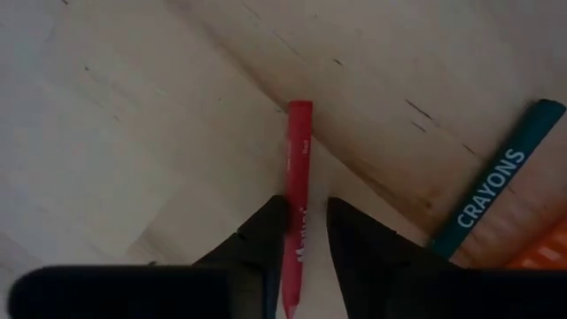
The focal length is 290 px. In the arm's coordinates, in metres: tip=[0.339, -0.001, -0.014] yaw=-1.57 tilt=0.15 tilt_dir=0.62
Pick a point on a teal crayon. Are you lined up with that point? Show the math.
Teal crayon: at (496, 181)
Going straight down, the gripper lands at: (311, 212)
Gap right in the picture ≈ 0.063 m
Gap up in the picture ≈ 0.015 m
Picture right, in the arm's axes = (cos(yaw), sin(yaw)) = (cos(-1.57), sin(-1.57)) = (0.001, -1.000)
Picture up, in the arm's axes = (-sin(yaw), cos(yaw)) = (1.000, 0.001)
Move = gap right × picture right + gap up × picture up = 0.063 × (0.001, -1.000) + 0.015 × (1.000, 0.001) = (0.015, -0.063) m
Goal = tip + move = (0.339, -0.001) + (0.015, -0.063) = (0.354, -0.064) m
Length of the move = √(0.015² + (-0.063)²) = 0.065 m
Lined up (within 0.02 m)? 0.065 ≥ 0.02, so no
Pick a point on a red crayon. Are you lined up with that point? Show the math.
Red crayon: at (298, 168)
Going straight down, the gripper lands at: (311, 212)
Gap right in the picture ≈ -0.005 m
Gap up in the picture ≈ 0.019 m
Picture right, in the arm's axes = (cos(yaw), sin(yaw)) = (cos(-1.57), sin(-1.57)) = (0.001, -1.000)
Picture up, in the arm's axes = (-sin(yaw), cos(yaw)) = (1.000, 0.001)
Move = gap right × picture right + gap up × picture up = -0.005 × (0.001, -1.000) + 0.019 × (1.000, 0.001) = (0.019, 0.005) m
Goal = tip + move = (0.339, -0.001) + (0.019, 0.005) = (0.358, 0.004) m
Length of the move = √(0.019² + 0.005²) = 0.01965 m
Lined up (within 0.02 m)? 0.01965 < 0.02, so yes
